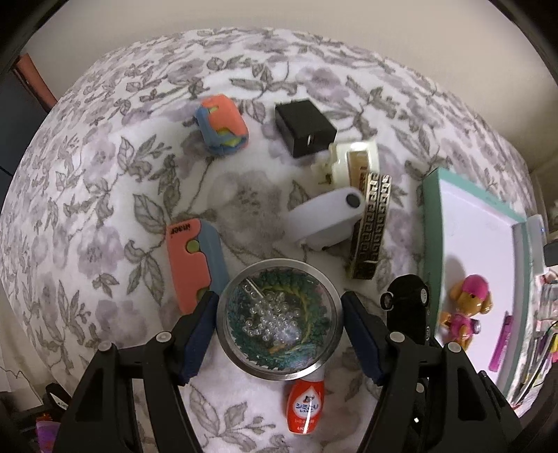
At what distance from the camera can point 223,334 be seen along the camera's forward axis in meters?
0.108

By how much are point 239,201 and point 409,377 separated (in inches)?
6.58

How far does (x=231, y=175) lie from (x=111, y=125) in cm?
22.4

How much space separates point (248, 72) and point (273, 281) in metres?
0.269

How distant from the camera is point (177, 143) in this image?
191mm

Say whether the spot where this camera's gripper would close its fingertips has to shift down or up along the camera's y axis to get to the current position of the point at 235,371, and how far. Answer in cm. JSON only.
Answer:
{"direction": "down", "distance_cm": 7.0}

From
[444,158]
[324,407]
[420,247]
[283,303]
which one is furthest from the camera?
[444,158]

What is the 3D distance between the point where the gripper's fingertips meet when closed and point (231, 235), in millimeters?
66

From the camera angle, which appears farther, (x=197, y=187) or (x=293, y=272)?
(x=197, y=187)

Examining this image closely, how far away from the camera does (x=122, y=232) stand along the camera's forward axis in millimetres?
167

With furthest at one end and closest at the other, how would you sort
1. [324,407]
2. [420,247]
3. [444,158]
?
[444,158] → [420,247] → [324,407]

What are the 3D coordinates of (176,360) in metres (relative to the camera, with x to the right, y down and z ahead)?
(-0.039, 0.047, 0.067)

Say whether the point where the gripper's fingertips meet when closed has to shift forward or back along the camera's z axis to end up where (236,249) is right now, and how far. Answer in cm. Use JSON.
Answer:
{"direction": "forward", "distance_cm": 3.7}

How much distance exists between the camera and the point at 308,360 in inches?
4.05

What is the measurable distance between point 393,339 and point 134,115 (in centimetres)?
34.4

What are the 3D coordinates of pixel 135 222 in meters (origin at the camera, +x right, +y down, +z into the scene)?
(-0.135, -0.016, 0.170)

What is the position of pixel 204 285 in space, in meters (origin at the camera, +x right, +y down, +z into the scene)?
(-0.052, 0.033, 0.142)

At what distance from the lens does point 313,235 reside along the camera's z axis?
13.0 cm

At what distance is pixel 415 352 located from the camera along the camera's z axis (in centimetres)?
6.1

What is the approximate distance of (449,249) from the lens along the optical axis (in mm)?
168

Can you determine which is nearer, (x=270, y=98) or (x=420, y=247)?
(x=420, y=247)

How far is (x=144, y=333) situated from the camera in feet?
0.483

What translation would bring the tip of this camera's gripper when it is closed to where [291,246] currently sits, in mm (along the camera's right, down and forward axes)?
(10, -29, 38)

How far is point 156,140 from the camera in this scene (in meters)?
0.192

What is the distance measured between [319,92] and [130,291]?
0.968 ft

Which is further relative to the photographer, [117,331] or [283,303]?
[117,331]

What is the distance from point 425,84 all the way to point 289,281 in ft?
1.352
